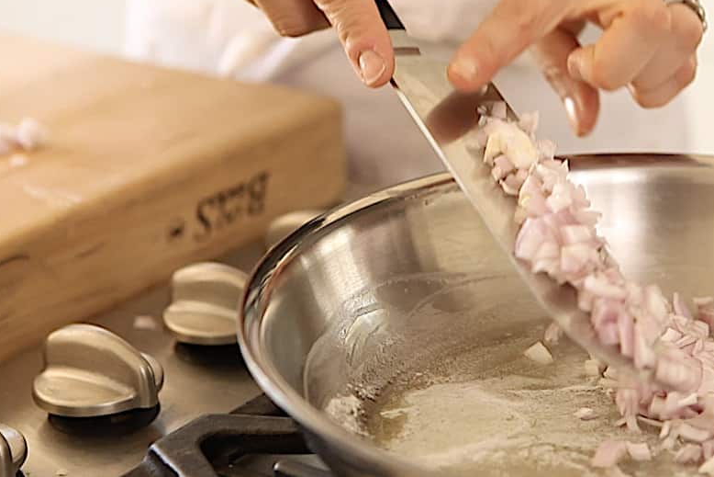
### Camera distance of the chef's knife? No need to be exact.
around 898 mm

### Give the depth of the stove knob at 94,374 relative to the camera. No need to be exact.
around 919 mm

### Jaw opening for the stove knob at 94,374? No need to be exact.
around 54 mm

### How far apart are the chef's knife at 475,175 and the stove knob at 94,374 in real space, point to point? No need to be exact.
around 188 mm

